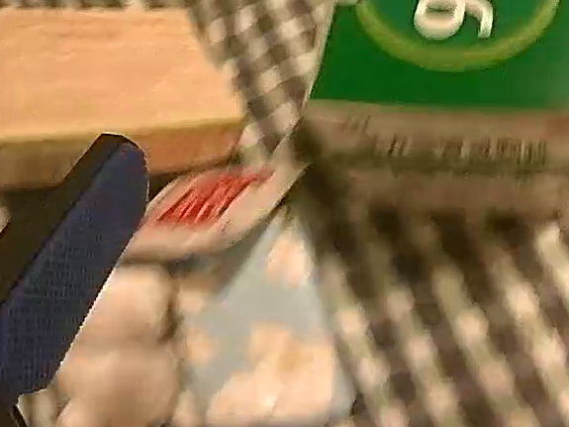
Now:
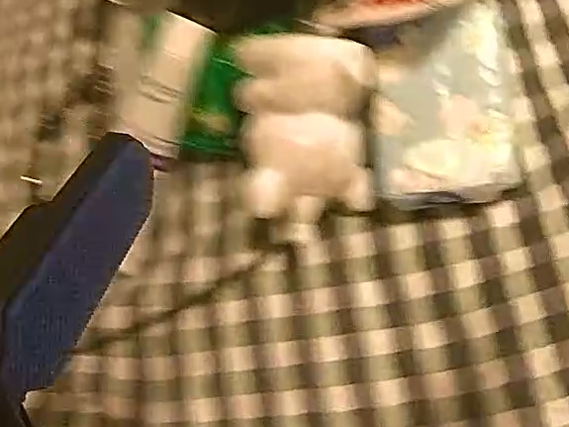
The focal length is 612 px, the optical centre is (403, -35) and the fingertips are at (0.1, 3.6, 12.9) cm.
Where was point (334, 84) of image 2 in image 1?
[130, 322]
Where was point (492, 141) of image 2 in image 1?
[311, 369]
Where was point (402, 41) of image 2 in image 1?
[200, 263]
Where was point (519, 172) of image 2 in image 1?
[349, 396]
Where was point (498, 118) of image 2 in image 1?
[316, 342]
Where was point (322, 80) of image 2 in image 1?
[116, 320]
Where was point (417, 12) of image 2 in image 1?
[207, 238]
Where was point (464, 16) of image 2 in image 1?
[270, 225]
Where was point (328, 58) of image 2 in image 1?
[120, 295]
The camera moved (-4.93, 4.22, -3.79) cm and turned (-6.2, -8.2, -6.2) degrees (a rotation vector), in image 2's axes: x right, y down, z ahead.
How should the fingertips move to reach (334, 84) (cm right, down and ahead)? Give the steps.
Match in image 1: (130, 322)
Lens distortion: too large to triangulate
Depth by eye ≈ 21.0 cm
Right of the camera = (x − centre x) × depth ÷ focal length = (334 − 403) × 21.0 ÷ 612 = -2.4 cm
Down from the camera = (y − centre y) × depth ÷ focal length = (84 − (-35)) × 21.0 ÷ 612 = 4.1 cm
From the fingertips = (right, down, depth) − fingertips = (-2.4, 4.1, 21.0) − (0.1, 3.6, 12.9) = (-2.5, 0.5, 8.1) cm
Is that point where the fingertips would close? no
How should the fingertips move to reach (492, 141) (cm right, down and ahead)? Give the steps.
Match in image 1: (311, 369)
Lens distortion: too large to triangulate
Depth by eye ≈ 20.4 cm
Right of the camera ≈ 3.1 cm
Down from the camera ≈ 6.1 cm
From the fingertips = (right, down, depth) − fingertips = (3.1, 6.1, 20.4) − (0.1, 3.6, 12.9) = (3.0, 2.5, 7.5) cm
Is that point where the fingertips would close? no
